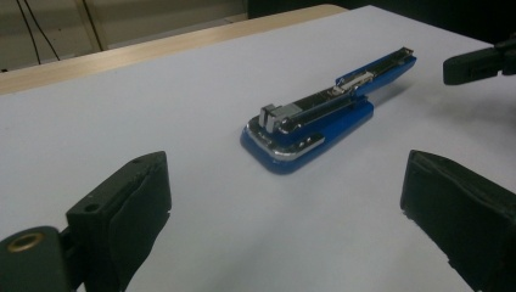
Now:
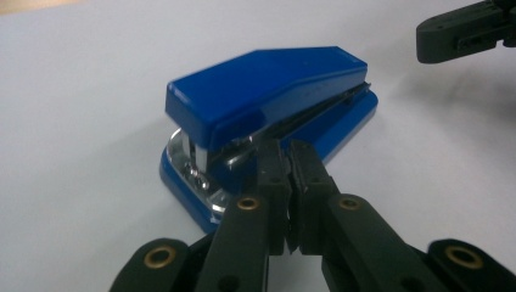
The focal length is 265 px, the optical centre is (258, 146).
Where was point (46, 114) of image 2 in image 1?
[174, 113]
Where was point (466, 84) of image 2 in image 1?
[442, 101]
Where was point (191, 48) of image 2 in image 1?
[250, 78]
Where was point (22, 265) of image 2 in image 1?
[179, 177]
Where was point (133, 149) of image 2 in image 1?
[223, 130]
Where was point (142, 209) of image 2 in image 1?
[233, 158]
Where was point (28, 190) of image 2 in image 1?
[174, 147]
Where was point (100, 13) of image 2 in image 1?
[192, 58]
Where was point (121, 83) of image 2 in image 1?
[211, 97]
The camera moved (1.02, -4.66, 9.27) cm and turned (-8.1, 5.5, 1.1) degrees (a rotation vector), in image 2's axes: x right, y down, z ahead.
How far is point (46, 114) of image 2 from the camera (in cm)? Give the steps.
Match in image 1: (174, 113)
Lens distortion: small
Corrected for the turn = (174, 113) rotated by (8.1, -5.5, -1.1) degrees = (141, 74)
Shift in x = 141 - 46 = 95 px
Pixels from centre = 141 - 258 = -117 px
Depth = (focal length * move right - pixels from centre * move ahead) / shift = (265 * 1.02 - (-117) * 9.27) / 95 = (270.3 - (-1084.59)) / 95 = 1354.89 / 95 = 14.3 cm
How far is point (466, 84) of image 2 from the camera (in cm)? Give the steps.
Match in image 1: (442, 101)
Lens distortion: small
Corrected for the turn = (442, 101) rotated by (8.1, -5.5, -1.1) degrees = (411, 62)
Shift in x = 411 - 466 = -55 px
Pixels from centre = 411 - 258 = 153 px
Depth = (focal length * move right - pixels from centre * move ahead) / shift = (265 * 1.02 - 153 * 9.27) / (-55) = (270.3 - 1418.31) / (-55) = -1148.01 / (-55) = 20.9 cm
